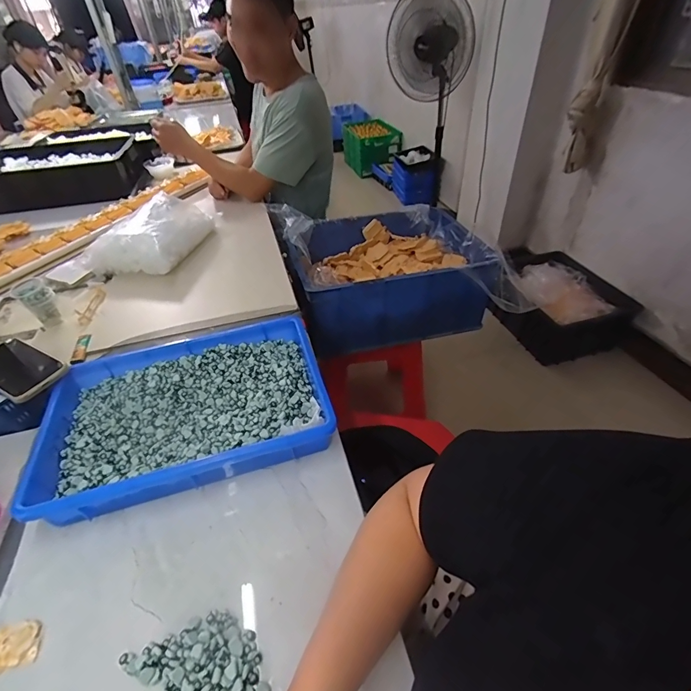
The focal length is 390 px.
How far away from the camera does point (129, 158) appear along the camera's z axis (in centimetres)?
137.4

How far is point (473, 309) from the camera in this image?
110.6 cm

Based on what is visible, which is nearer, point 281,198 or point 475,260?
point 475,260

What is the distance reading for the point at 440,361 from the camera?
177.3 centimetres

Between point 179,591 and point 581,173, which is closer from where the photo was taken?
point 179,591

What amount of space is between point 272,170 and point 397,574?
1179mm

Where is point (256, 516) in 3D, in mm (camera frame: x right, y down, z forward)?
(-106, 205, 462)

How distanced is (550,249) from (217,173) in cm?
179.1

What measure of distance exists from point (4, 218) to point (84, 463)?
122.2 cm

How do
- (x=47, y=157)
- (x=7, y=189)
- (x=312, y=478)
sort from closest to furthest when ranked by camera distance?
(x=312, y=478) → (x=7, y=189) → (x=47, y=157)

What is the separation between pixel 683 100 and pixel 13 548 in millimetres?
2007

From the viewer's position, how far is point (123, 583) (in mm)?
420

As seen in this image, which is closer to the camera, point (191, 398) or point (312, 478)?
point (312, 478)

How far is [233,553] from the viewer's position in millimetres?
435

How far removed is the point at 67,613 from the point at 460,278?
3.148 feet

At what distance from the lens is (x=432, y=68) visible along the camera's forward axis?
223.1cm

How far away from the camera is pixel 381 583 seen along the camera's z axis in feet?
1.079

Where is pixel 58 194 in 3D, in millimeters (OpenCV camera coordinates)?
(-929, -490, 1248)

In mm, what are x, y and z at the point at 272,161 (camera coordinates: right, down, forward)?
(-225, -565, 1184)

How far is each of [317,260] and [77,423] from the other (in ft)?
3.093

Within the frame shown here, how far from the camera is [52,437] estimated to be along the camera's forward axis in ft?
1.693

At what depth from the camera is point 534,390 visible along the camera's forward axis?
1706 millimetres

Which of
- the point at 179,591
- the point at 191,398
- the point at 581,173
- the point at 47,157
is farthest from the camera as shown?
the point at 581,173
